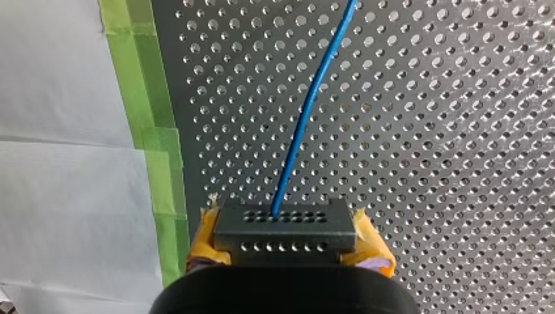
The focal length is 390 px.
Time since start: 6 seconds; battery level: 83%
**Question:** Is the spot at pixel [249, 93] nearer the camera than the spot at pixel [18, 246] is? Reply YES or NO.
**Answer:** YES

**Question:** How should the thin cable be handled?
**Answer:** Gently, without sharp bends

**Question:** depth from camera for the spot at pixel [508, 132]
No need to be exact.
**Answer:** 37 cm

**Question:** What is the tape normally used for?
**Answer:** Sticking or masking things

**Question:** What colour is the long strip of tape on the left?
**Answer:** Light green

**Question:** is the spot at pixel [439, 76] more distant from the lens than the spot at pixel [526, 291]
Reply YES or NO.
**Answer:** NO

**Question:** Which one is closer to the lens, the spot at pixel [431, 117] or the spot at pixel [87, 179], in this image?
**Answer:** the spot at pixel [431, 117]

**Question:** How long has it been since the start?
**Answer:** It has been 6 seconds since the start.

